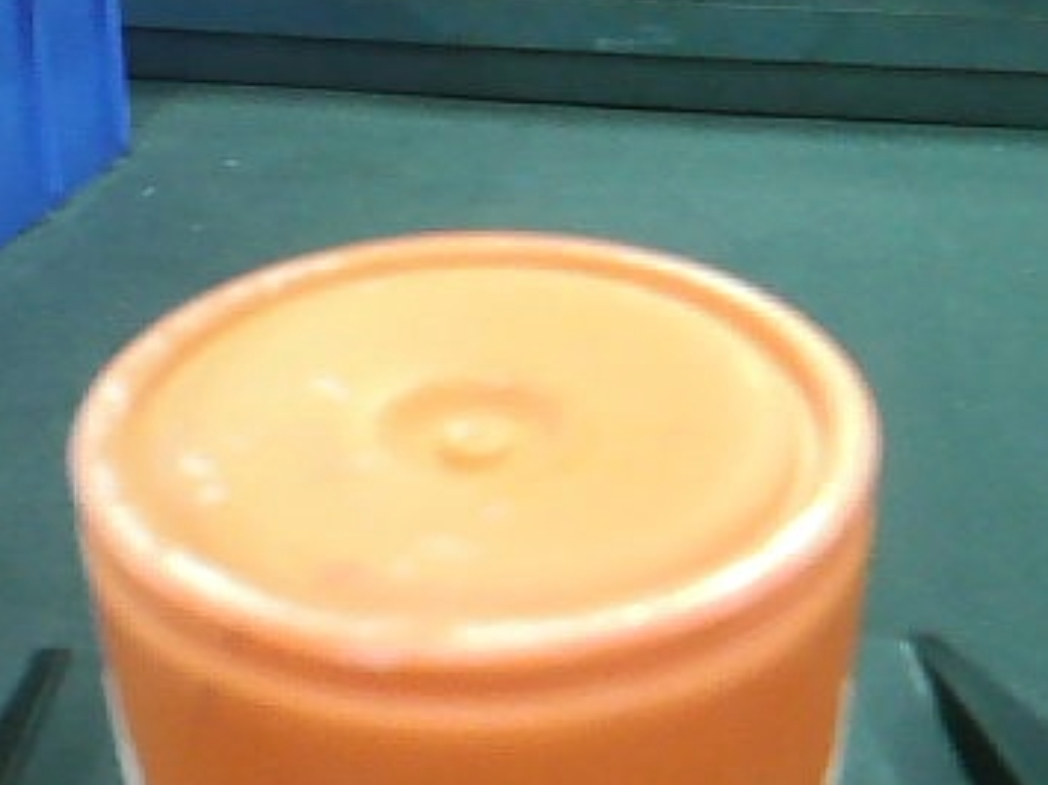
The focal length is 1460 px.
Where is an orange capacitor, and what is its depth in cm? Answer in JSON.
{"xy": [478, 528], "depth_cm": 7.6}
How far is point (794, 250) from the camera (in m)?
0.840
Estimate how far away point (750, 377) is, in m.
0.088
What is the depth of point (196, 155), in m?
0.996
